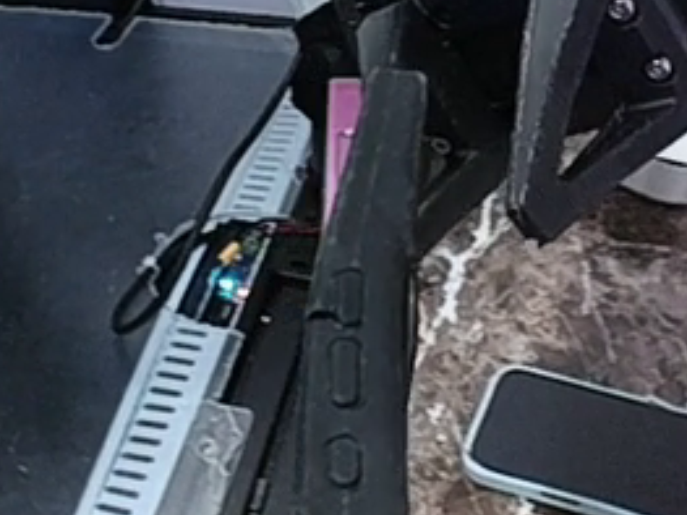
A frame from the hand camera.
Question: Of the two, the surface at <361, 492> and the surface at <612, 469>, which is closest to the camera?
Answer: the surface at <361, 492>

Question: In this picture, how far from the camera is the surface at <171, 275> (cm)?
Answer: about 53.3 centimetres

Question: Estimate the distance from the camera to the surface at <225, 176>. Use cm.
Answer: about 60.4 centimetres

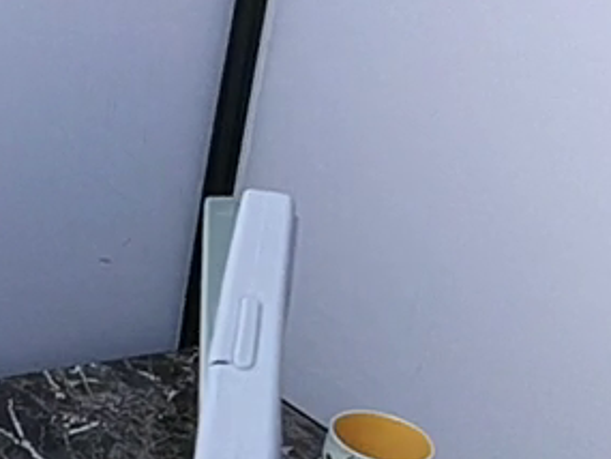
Question: Of the two, the surface at <260, 232> and the surface at <356, 440>, which is closest to the camera?
Answer: the surface at <260, 232>

Question: In this picture, how far from the camera is the surface at <251, 106> (cm)?
Answer: about 93.9 centimetres

Question: Estimate the distance from the camera to the surface at <294, 406>. Use cm.
Answer: about 88.7 centimetres

